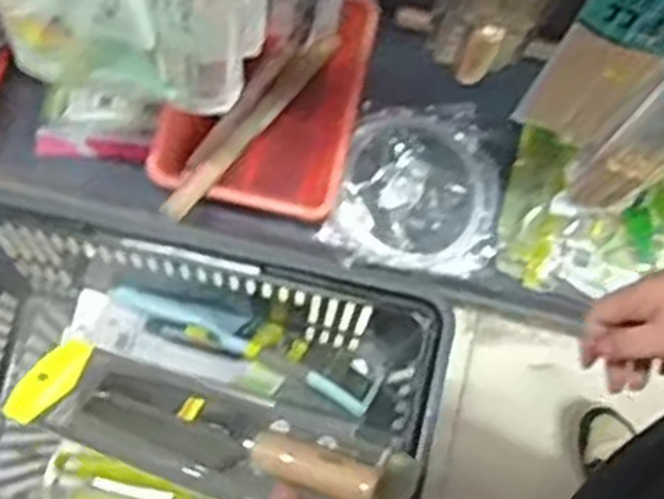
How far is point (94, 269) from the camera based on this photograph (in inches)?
36.14

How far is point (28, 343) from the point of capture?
3.149 feet

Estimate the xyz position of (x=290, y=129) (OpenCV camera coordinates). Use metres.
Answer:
(-0.061, -0.172, 1.354)

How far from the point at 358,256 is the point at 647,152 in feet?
1.431

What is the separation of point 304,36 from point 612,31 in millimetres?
343

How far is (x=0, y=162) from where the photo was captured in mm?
1309

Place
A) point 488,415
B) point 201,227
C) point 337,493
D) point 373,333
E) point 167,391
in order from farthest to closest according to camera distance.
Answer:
point 488,415 → point 201,227 → point 373,333 → point 167,391 → point 337,493

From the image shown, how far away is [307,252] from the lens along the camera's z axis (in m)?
1.339

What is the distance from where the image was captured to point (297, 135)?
1.359m

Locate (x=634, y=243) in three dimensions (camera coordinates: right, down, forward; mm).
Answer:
(405, -7, 1311)

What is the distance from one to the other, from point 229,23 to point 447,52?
240 millimetres

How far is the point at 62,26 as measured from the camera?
857mm

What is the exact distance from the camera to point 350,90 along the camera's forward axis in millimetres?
1345

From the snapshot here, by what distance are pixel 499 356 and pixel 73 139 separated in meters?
0.705

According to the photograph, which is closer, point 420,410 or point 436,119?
point 420,410

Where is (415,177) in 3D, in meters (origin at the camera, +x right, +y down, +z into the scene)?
(0.116, -0.101, 1.335)

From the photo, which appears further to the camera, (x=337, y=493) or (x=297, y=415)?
(x=297, y=415)

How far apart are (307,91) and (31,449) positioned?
66.1 centimetres

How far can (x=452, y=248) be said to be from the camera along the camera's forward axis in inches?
51.84

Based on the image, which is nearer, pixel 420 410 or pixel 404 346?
pixel 420 410

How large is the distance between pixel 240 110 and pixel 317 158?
0.432ft

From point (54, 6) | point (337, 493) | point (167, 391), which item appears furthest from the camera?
point (54, 6)

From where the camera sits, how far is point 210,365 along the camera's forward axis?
0.884 m
